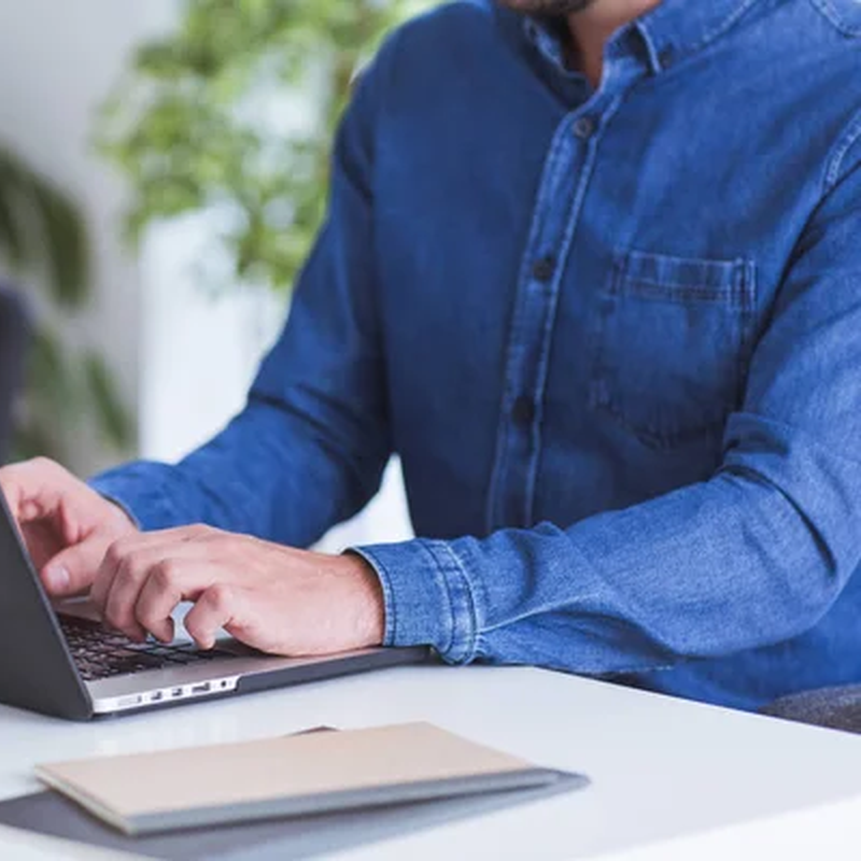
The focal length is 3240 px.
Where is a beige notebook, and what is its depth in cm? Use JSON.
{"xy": [287, 775], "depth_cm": 138.1}
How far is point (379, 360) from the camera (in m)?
2.132
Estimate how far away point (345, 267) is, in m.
2.129
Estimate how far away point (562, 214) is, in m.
1.970
